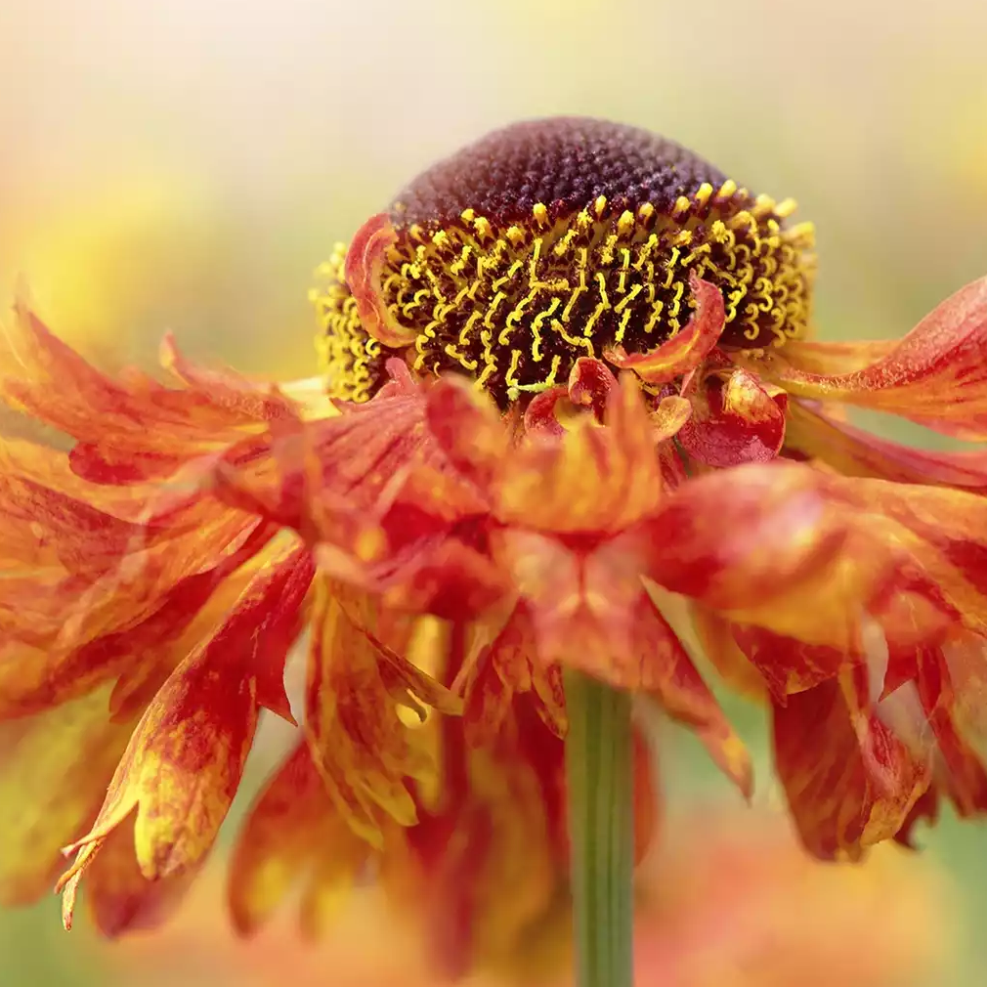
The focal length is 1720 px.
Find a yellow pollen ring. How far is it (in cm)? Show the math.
Pixel: (558, 287)
Endpoints: (321, 321), (813, 253)
Apparent size = √((813 − 321)² + (321 − 253)²) = 497 px
Actual size ≈ 2.0 cm
Depth = focal length × actual size ÷ apparent size = 1720 × 2.0 ÷ 497 = 6.9 cm
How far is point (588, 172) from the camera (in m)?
0.07
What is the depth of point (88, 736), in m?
0.07
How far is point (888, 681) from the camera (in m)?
0.06
